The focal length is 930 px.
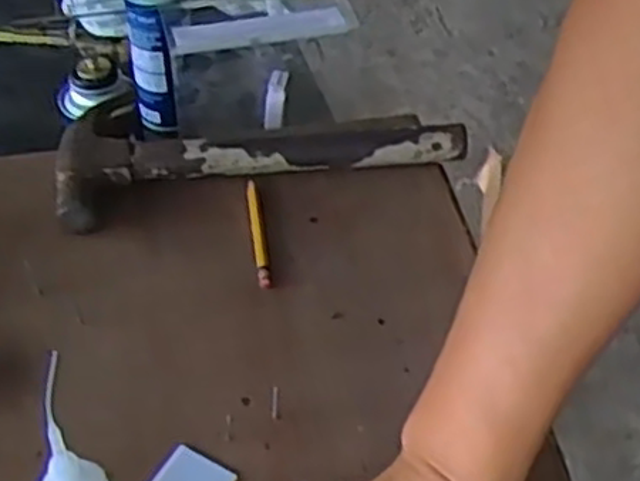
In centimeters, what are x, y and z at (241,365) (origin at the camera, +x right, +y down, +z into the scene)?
(-4.8, 7.6, 56.4)

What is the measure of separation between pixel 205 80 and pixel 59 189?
0.183m

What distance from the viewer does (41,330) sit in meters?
0.576

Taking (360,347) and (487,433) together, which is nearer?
(487,433)

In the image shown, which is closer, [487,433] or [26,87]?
[487,433]

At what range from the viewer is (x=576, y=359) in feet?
1.273

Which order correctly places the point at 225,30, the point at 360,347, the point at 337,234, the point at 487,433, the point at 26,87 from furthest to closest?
the point at 26,87 → the point at 225,30 → the point at 337,234 → the point at 360,347 → the point at 487,433

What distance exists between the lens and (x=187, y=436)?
0.532 metres

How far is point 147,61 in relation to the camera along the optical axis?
37.24 inches

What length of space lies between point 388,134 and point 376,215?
0.212 feet

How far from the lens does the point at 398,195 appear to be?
26.65 inches

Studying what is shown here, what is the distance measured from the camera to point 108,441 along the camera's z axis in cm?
52.4

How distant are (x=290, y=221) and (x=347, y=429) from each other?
0.569 feet

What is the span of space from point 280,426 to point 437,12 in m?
1.858

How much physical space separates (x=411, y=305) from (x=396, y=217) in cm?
8.4

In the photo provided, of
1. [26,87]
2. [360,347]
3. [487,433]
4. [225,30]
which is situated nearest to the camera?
[487,433]

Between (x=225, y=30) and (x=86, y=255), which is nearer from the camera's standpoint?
(x=86, y=255)

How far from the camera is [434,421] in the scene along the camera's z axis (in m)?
0.414

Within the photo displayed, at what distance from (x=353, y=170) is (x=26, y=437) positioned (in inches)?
11.61

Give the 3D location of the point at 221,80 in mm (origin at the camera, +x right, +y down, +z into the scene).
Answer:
(-82, -132, 764)

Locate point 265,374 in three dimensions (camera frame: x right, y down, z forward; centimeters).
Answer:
(-3.3, 8.1, 56.0)

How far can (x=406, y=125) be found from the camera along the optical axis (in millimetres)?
707

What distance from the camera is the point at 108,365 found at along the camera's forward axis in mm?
564
